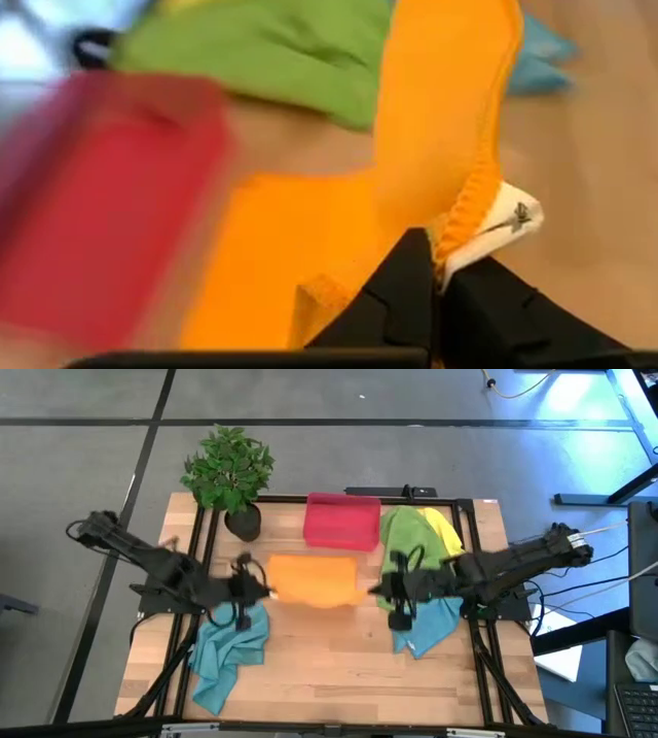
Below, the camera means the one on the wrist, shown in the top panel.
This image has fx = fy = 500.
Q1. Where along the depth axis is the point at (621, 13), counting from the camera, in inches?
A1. 21.2 in

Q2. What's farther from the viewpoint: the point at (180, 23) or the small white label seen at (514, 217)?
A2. the point at (180, 23)

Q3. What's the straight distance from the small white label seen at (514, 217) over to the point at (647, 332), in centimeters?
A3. 30.8 cm

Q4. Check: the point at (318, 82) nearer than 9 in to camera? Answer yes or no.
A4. no

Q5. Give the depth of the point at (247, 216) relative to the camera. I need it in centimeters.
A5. 45.6 cm

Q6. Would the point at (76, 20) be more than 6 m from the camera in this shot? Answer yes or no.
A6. no

